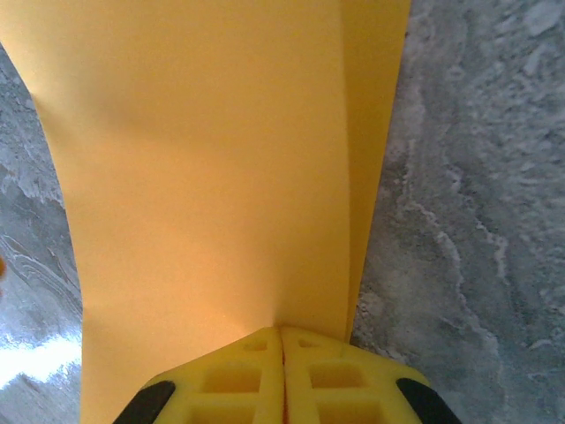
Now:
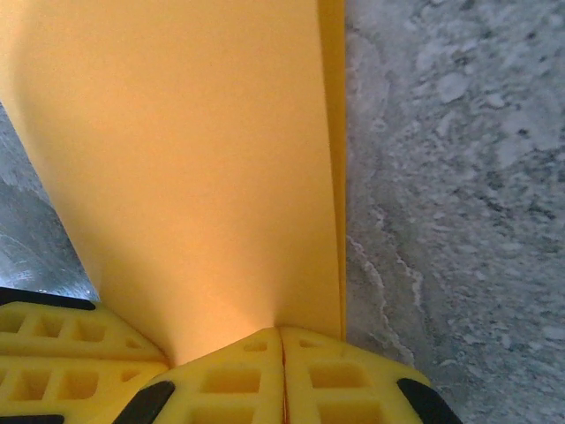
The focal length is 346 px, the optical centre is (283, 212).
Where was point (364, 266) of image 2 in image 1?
[436, 237]
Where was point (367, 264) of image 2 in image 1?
[441, 235]
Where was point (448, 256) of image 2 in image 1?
[538, 213]
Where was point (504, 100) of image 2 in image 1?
out of view
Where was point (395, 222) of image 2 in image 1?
[474, 181]
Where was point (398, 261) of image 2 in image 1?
[478, 226]
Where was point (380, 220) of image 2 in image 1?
[456, 181]
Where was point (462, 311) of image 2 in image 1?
[557, 278]
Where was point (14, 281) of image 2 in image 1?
[27, 307]
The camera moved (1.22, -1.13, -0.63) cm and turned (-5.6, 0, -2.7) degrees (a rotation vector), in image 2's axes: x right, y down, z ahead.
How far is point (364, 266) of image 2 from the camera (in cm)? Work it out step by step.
In image 1: (436, 237)
Lens distortion: small
Without the rotation = (436, 237) rotated by (5.6, 0, 2.7) degrees = (435, 210)
Shift in x = 435 - 364 = 71 px
Pixels from centre = 435 - 283 = 152 px
Depth = (focal length * move right - pixels from centre * move ahead) / shift = (346 * 1.22 - 152 * (-0.63)) / 71 = (422.12 - (-95.76)) / 71 = 517.88 / 71 = 7.3 cm
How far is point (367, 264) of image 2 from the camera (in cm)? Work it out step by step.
In image 1: (441, 235)
Lens distortion: small
Without the rotation = (441, 235) rotated by (5.6, 0, 2.7) degrees = (440, 209)
Shift in x = 440 - 367 = 73 px
Pixels from centre = 440 - 283 = 157 px
Depth = (focal length * move right - pixels from centre * move ahead) / shift = (346 * 1.22 - 157 * (-0.63)) / 73 = (422.12 - (-98.91)) / 73 = 521.03 / 73 = 7.1 cm
